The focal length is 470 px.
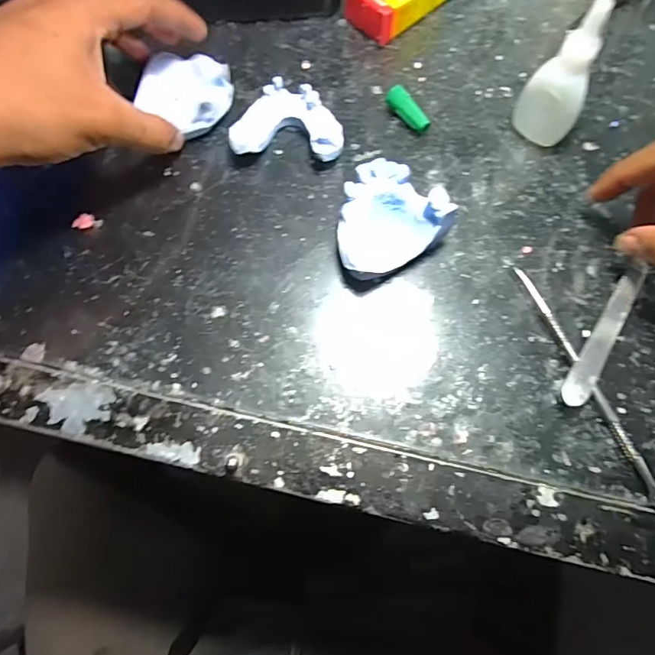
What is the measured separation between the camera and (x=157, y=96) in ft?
0.99

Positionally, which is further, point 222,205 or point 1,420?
point 222,205

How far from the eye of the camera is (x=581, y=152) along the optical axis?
0.999 feet

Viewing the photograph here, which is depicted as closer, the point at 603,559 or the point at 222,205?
the point at 603,559

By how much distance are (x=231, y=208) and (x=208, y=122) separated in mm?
59

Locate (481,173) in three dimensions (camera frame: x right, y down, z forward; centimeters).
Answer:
(9.6, -9.6, 29.6)

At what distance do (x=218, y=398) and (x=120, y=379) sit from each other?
0.179 ft

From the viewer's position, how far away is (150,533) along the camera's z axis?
500 mm

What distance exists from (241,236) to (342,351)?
0.09 m

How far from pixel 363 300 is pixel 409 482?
10.0 cm

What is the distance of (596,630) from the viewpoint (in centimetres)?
83.2

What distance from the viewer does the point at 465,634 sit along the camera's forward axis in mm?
479

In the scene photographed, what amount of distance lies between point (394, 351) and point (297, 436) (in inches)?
2.73

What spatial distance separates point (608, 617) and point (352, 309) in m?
0.90

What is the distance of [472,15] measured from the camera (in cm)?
34.9

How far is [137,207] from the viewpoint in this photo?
0.29 metres

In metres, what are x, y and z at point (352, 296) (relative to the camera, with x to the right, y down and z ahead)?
(0.014, -0.018, 0.267)

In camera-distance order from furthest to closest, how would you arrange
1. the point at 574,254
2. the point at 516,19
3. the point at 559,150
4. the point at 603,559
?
the point at 516,19 → the point at 559,150 → the point at 574,254 → the point at 603,559

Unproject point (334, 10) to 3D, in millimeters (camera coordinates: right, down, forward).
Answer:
(5, -229, 343)

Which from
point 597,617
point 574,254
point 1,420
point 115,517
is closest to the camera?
point 1,420

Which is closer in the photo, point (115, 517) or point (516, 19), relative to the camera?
point (516, 19)

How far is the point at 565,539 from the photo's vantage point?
8.75 inches

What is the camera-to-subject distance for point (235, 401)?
0.808ft
